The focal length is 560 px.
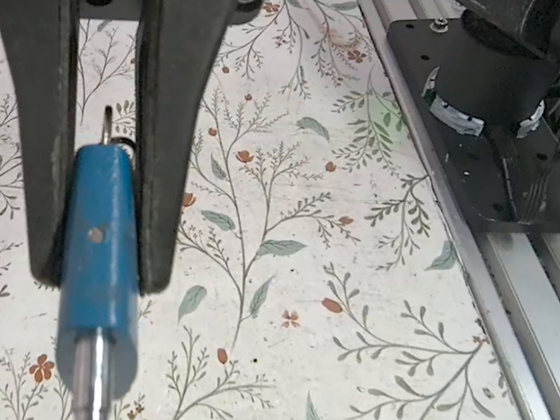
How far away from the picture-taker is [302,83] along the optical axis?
473mm

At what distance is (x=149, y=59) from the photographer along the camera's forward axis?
102 mm

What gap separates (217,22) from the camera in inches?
3.98

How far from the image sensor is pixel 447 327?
1.169ft

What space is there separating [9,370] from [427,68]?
0.369 m

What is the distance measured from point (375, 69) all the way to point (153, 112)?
41.2 cm

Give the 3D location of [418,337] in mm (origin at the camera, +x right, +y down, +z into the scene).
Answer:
(67, 63, 349)

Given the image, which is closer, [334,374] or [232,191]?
[334,374]

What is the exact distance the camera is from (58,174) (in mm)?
95

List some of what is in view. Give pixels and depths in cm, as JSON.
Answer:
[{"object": "blue padlock", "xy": [97, 219], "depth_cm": 9.3}]

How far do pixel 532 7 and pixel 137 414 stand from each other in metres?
0.294

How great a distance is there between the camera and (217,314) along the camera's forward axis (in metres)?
0.334

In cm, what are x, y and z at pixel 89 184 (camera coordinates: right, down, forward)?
(-3.4, -0.4, 9.8)

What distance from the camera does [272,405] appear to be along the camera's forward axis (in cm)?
30.8

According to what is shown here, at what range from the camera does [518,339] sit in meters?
0.367

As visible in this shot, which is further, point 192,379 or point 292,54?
point 292,54

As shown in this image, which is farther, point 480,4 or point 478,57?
point 478,57

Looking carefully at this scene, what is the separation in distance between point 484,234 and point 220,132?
0.175 metres
